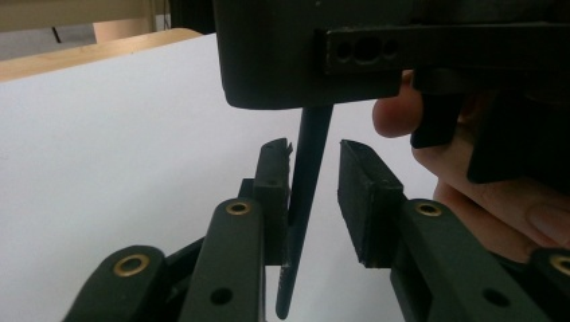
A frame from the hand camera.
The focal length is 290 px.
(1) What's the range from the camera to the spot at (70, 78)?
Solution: The spot at (70, 78) sits about 0.33 m away.
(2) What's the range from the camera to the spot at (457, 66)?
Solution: The spot at (457, 66) sits about 0.05 m away.
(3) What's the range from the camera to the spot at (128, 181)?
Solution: The spot at (128, 181) sits about 0.23 m away.
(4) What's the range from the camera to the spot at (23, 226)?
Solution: The spot at (23, 226) sits about 0.19 m away.
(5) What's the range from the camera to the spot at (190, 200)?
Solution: The spot at (190, 200) sits about 0.23 m away.
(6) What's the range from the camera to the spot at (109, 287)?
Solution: The spot at (109, 287) sits about 0.06 m away.
